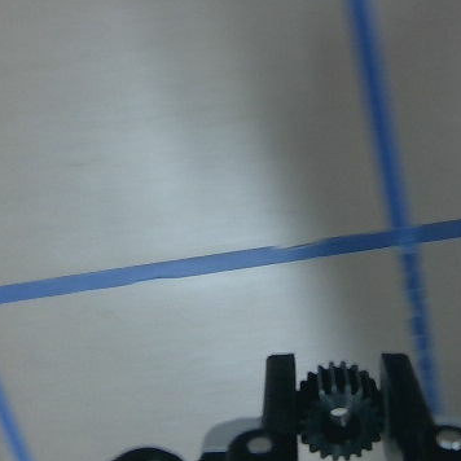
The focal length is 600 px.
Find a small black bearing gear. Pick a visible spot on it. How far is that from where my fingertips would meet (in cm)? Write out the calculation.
Where the fingertips would meet: pixel (337, 391), depth ≈ 16.0 cm
Small black bearing gear: pixel (341, 405), depth ≈ 14.6 cm
Forward = object depth - fingertip depth = 14.6 - 16.0 = -1.4 cm
Right of the fingertips ≈ 0.0 cm
Down from the fingertips ≈ -0.1 cm
Distance = √(forward² + right² + down²) = √((-1.4)² + 0.0² + (-0.1)²) = 1.4 cm
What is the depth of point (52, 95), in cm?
28.3
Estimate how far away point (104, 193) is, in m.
0.299
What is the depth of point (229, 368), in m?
0.333
